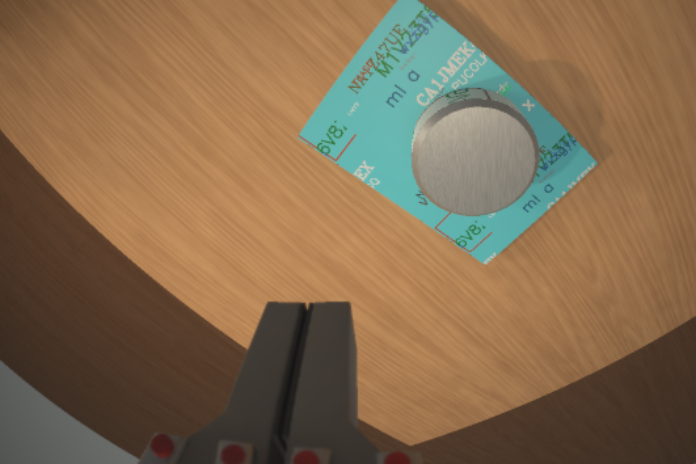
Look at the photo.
Query: hey which is nearer the gripper tips, the point at (535, 215) or the book?
Result: the book
Query: Operator question: is the can on the right of the gripper? (Y/N)
Result: Y
Query: The can — depth?
Result: ~25.1 cm
Query: Where is the point at (87, 151) left-right relative to the gripper fingers, and how far?
Result: left 27.8 cm
